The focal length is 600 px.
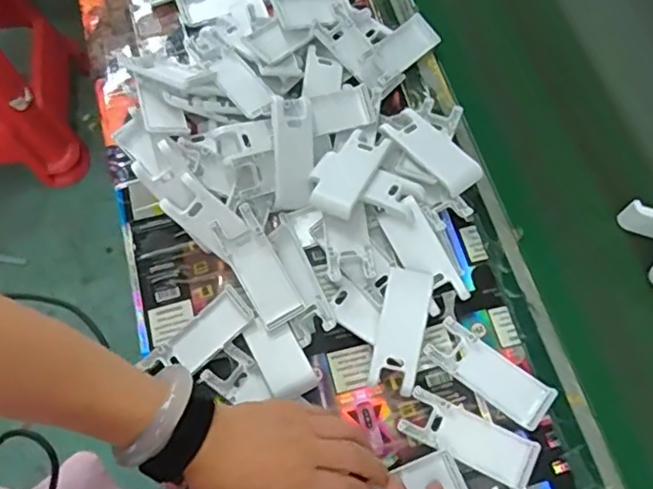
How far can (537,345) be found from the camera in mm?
521

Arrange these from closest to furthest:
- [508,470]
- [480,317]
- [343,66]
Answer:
[508,470] → [480,317] → [343,66]

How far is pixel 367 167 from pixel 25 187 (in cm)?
113.4

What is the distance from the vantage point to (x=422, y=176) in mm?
545

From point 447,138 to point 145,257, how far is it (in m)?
0.306

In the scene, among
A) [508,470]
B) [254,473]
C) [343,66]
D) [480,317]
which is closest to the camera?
[254,473]

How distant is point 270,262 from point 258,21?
252mm

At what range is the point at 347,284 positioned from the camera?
20.73 inches

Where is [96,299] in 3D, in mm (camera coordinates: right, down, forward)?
(-510, 121, 1334)

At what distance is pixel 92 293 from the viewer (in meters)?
1.336

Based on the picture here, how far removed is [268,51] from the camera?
58.4 cm

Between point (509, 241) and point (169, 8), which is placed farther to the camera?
point (169, 8)

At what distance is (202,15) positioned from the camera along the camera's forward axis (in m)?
0.652

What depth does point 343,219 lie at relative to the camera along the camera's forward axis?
51.8 cm

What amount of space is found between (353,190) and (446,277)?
0.109 meters

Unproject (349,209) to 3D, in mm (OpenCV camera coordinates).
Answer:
(20, -30, 517)

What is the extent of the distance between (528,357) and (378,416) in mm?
137

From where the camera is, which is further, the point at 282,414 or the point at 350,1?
the point at 350,1

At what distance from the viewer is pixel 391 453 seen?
48.8 centimetres

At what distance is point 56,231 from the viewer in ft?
4.897

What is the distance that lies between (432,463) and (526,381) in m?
0.103

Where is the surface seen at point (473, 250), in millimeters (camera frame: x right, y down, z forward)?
(134, 5, 547)

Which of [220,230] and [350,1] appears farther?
[350,1]
